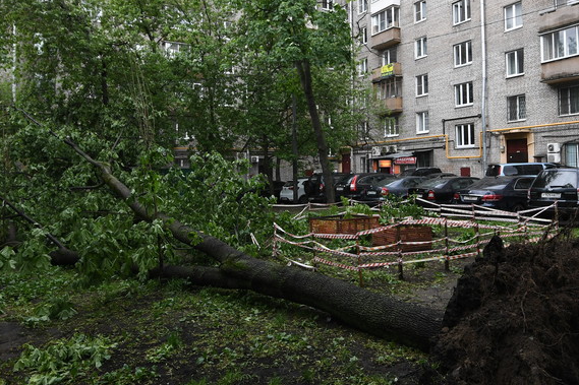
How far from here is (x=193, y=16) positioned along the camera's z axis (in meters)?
18.6

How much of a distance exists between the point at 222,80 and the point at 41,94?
7106 mm

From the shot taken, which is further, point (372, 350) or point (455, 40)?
point (455, 40)

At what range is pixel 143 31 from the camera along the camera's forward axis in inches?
640

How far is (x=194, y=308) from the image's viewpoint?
6.41 m

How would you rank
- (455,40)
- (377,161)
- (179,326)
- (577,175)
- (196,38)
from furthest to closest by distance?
(377,161)
(455,40)
(196,38)
(577,175)
(179,326)

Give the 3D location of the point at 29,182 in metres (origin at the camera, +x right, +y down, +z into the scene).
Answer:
(-5.06, -0.24, 10.35)

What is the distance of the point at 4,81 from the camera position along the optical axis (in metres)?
18.0

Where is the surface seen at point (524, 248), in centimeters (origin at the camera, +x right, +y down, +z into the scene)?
(186, 44, 376)

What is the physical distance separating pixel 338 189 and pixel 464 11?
14940 millimetres

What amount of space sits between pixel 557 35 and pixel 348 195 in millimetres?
14087

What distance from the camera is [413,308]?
443 cm

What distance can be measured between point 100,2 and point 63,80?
2.86 metres

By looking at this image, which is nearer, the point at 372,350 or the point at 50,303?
the point at 372,350

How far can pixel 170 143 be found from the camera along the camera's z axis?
54.3ft

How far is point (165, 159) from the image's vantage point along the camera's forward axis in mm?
7570

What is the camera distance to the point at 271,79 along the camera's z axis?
2125 cm

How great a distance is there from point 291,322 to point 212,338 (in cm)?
90

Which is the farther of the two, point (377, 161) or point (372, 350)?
point (377, 161)

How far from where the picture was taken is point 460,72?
101ft

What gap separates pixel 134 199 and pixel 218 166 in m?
2.01

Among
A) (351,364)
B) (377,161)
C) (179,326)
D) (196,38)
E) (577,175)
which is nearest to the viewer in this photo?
(351,364)

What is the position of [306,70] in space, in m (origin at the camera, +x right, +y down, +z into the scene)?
(0.60, -4.08, 16.21)
